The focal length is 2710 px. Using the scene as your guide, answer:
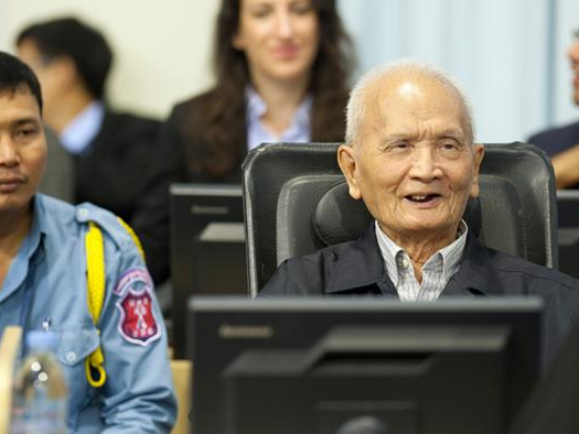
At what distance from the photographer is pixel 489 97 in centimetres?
952

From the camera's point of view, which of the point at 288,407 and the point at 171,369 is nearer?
the point at 288,407

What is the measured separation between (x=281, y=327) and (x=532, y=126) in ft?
21.7

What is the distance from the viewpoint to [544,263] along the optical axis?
5137mm

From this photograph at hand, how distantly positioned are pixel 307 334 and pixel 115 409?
7.18ft

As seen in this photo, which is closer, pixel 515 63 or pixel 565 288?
pixel 565 288

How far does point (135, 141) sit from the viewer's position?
32.1 feet

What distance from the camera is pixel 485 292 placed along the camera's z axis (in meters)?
4.79

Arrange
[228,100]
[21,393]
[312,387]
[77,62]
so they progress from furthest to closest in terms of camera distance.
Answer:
[77,62] > [228,100] > [21,393] > [312,387]

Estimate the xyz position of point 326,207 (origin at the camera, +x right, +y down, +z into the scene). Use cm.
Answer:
(7, -2, 518)

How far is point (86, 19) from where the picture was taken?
399 inches

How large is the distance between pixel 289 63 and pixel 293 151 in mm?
3344

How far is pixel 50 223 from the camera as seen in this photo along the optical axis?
17.9 feet

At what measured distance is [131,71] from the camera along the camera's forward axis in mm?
10224

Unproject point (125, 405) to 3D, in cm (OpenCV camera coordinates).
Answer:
(-32, 36, 520)

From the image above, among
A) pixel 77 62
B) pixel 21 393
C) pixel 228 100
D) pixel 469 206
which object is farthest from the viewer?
pixel 77 62

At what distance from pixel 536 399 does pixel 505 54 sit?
21.3ft

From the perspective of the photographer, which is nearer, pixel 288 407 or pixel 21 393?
pixel 288 407

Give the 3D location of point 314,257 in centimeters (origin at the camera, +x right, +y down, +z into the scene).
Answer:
(5, 7, 496)

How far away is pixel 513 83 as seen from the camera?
374 inches

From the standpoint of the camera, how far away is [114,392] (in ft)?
17.3

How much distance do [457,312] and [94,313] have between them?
227 centimetres

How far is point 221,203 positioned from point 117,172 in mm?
3597
